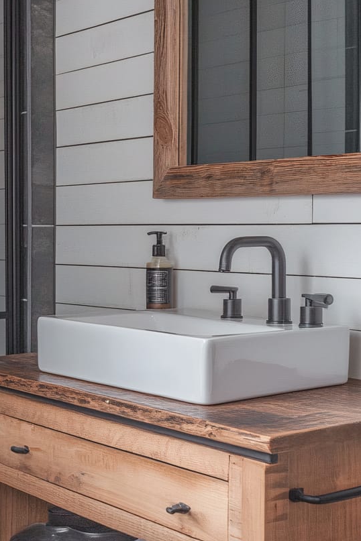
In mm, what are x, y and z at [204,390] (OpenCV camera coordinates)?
(37, 184, 1317)

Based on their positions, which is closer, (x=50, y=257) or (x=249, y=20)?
(x=249, y=20)

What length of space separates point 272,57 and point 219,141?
0.22m

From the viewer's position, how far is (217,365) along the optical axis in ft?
4.34

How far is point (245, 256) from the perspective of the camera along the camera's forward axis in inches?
74.8

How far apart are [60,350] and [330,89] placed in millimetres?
730

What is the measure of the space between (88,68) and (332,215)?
0.96m

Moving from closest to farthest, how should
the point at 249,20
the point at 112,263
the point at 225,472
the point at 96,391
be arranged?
the point at 225,472 < the point at 96,391 < the point at 249,20 < the point at 112,263

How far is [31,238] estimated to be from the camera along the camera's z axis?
2.44 meters

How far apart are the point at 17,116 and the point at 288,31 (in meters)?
0.99

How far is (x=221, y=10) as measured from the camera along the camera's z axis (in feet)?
6.28

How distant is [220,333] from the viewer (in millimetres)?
1701

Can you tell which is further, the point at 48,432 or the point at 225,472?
the point at 48,432

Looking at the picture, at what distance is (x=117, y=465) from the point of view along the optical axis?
4.65ft

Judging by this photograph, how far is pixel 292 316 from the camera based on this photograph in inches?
69.5

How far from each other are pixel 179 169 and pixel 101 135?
0.39 m

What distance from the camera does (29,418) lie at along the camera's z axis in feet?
5.32

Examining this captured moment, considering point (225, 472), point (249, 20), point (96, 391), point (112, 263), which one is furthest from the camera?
point (112, 263)

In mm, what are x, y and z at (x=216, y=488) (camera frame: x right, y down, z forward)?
(51, 310, 1228)

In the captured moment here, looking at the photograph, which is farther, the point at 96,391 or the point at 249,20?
the point at 249,20

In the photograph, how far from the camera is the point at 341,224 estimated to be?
1.68m

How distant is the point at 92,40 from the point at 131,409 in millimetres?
1302

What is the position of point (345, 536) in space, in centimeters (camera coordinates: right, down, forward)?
(24, 39, 128)
